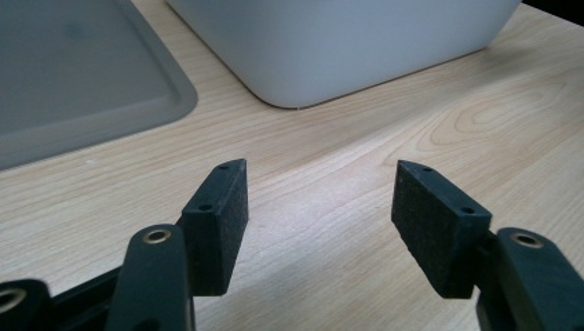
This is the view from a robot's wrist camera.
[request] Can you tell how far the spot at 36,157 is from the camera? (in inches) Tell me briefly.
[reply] About 6 inches.
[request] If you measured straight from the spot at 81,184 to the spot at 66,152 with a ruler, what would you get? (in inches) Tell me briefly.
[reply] About 1 inch apart.
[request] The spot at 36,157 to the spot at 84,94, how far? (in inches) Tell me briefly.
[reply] Roughly 2 inches in a straight line.
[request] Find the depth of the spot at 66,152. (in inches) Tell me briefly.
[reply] Somewhere near 6 inches.
